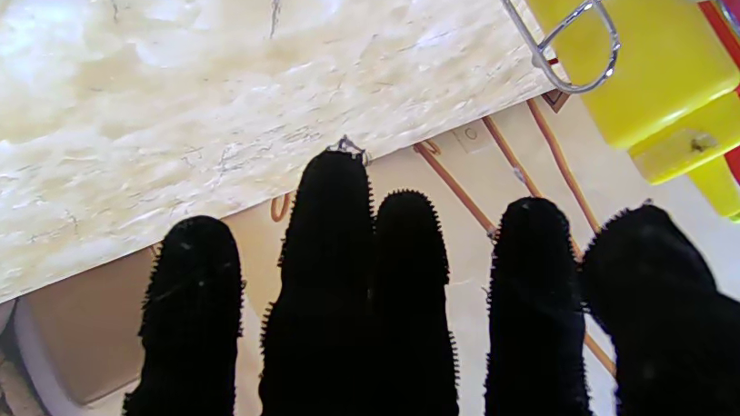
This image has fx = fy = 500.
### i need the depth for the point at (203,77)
9.1 inches

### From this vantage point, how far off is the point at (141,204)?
12.7 inches

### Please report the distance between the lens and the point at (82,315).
14.5 inches

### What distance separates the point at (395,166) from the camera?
19.8 inches

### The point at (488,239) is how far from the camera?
19.6 inches

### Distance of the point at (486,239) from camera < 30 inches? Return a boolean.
true

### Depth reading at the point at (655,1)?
5.9 inches

